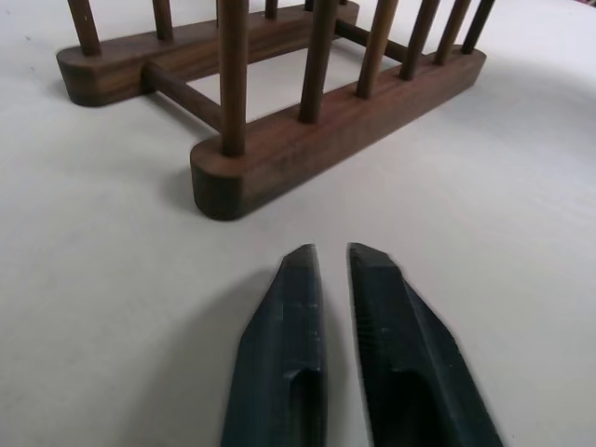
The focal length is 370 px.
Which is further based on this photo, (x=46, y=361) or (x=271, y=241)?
(x=271, y=241)

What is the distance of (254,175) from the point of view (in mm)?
122

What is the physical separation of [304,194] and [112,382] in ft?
0.282

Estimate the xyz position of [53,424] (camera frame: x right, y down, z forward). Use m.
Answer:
(-0.051, 0.042, 0.077)

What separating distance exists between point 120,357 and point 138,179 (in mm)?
69

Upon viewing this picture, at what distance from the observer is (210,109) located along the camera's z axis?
0.152 m

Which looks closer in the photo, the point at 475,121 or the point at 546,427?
the point at 546,427

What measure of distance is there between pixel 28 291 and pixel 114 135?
78 millimetres

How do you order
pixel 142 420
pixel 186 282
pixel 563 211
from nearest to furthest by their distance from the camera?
1. pixel 142 420
2. pixel 186 282
3. pixel 563 211

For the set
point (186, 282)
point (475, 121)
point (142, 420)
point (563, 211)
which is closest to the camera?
point (142, 420)

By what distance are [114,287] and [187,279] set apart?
0.020 meters

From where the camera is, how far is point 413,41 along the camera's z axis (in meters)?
0.172

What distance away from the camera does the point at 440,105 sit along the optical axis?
20.9 cm

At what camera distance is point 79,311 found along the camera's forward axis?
95mm

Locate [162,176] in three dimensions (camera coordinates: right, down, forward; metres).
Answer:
(-0.051, -0.018, 0.137)

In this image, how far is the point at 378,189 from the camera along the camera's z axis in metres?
0.144

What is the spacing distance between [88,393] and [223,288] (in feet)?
0.131

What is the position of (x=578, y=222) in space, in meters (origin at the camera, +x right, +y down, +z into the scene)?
(0.109, -0.001, 0.143)

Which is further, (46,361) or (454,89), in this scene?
(454,89)

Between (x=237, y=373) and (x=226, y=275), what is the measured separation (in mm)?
48

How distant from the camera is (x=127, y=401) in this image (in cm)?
8.1

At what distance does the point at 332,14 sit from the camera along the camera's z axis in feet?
0.388

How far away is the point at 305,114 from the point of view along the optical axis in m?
0.142
